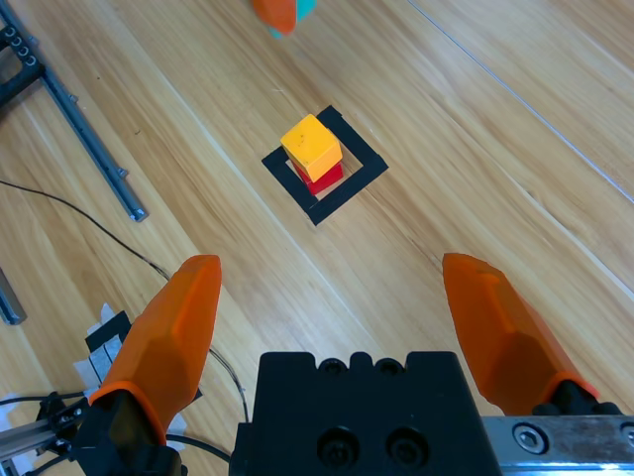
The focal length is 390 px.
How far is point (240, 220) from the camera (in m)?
0.44
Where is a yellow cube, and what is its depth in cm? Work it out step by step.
Position in the image: (311, 146)
Opposite edges: (295, 127), (331, 168)
Apparent size = sqrt((331 - 295)^2 + (168 - 127)^2) = 55 px
Actual size: about 5.1 cm
Depth = focal length * actual size / apparent size = 390 * 5.1 / 55 = 36.2 cm
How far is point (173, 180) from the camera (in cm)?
46.0
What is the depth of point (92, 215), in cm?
46.6
